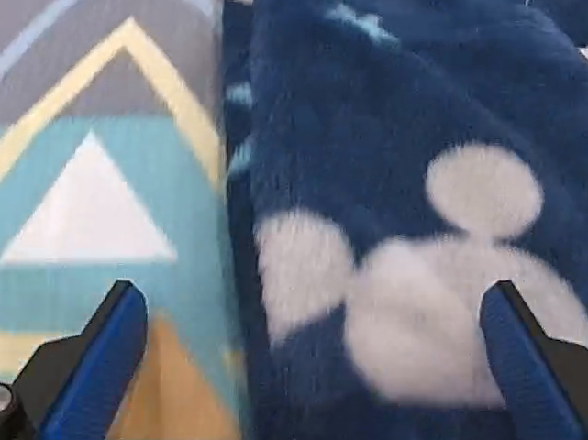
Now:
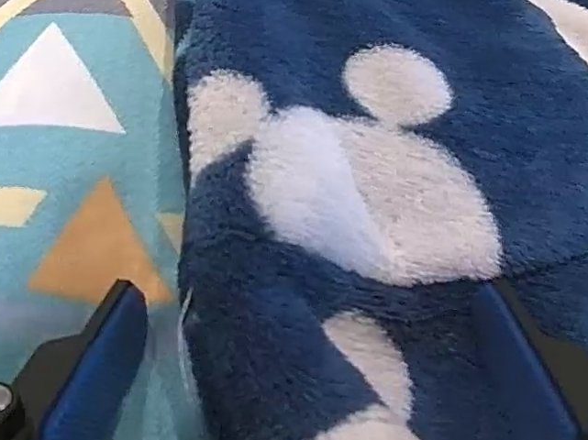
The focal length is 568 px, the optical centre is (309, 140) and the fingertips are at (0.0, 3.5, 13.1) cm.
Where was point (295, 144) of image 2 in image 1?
[383, 274]
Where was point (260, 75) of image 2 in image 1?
[333, 196]
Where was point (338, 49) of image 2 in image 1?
[416, 155]
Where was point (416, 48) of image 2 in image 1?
[498, 142]
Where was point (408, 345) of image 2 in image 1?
out of view
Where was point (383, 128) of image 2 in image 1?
[477, 244]
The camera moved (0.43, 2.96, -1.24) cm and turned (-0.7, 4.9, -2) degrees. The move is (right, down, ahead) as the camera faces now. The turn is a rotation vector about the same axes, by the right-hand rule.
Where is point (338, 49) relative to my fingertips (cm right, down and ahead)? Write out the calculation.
Same point in image 1: (416, 155)
Lens distortion: small
Corrected for the turn = (416, 155) rotated by (0.7, -4.9, 2) degrees = (366, 151)
Parallax in y = 151 - 49 = 102 px
Pixels from centre = 151 - 140 = 11 px
Depth = (focal length * move down - pixels from centre * move ahead) / parallax = (568 * 2.96 - 11 * (-1.24)) / 102 = (1681.28 - (-13.64)) / 102 = 1694.92 / 102 = 16.6 cm
Right of the camera = (x - centre x) * depth / focal length = (338 - 309) * 16.6 / 568 = 0.8 cm
Down from the camera = (y - centre y) * depth / focal length = (49 - 140) * 16.6 / 568 = -2.7 cm
From the fingertips = (right, down, depth) - fingertips = (0.8, -2.7, 16.6) - (0.0, 3.5, 13.1) = (0.8, -6.2, 3.5) cm
Would closing now pinch that exact spot? no
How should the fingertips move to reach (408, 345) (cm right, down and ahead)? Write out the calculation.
Same point in image 1: out of view, so can't triangulate
Depth by eye ~ 11.7 cm
Right of the camera ~ 2.2 cm
Down from the camera ~ 4.5 cm
From the fingertips = (right, down, depth) - fingertips = (2.2, 4.5, 11.7) - (0.0, 3.5, 13.1) = (2.2, 1.0, -1.4) cm
Would closing now pinch that exact spot? maybe
